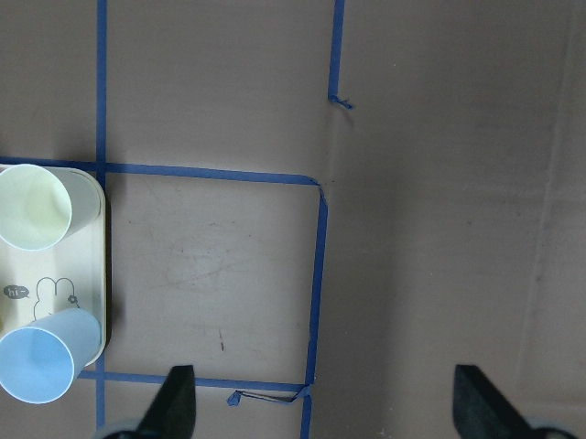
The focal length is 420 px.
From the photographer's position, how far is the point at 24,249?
0.385 m

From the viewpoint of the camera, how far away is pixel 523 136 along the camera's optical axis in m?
0.448

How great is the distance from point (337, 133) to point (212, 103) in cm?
13.4

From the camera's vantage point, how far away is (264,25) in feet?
1.418

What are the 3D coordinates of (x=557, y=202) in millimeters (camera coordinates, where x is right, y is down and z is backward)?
(283, -20, -459)

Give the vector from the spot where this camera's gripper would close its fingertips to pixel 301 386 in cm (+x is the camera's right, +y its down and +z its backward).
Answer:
(-0.5, 13.3, -32.9)

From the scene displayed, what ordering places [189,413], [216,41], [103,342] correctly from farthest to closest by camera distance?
1. [103,342]
2. [216,41]
3. [189,413]

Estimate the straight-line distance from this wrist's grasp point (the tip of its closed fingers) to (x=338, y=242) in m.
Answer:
0.308

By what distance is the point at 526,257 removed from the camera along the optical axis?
0.467 meters

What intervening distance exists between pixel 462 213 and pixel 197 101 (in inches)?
12.09

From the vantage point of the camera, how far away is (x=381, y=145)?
450 mm

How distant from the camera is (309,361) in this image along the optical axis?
48.5cm

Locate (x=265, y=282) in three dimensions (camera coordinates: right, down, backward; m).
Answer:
(-0.034, 0.068, -0.471)

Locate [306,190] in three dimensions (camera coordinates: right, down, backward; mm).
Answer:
(12, -33, -456)

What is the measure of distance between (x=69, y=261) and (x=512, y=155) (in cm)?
49.4

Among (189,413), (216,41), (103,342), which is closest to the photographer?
(189,413)

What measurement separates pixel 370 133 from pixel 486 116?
123 mm

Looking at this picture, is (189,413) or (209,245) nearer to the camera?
(189,413)

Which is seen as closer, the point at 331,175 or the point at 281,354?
the point at 331,175

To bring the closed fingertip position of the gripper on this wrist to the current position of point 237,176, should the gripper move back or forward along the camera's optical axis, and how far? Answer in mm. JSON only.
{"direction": "forward", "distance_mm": 294}

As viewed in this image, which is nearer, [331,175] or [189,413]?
[189,413]

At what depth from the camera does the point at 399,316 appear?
47.7cm

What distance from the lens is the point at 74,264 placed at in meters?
0.469

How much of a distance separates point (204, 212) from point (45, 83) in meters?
0.211

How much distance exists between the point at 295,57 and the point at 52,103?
0.848 ft

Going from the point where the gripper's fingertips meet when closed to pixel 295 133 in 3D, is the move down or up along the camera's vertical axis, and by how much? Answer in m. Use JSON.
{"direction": "up", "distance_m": 0.150}

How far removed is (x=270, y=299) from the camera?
0.474 m
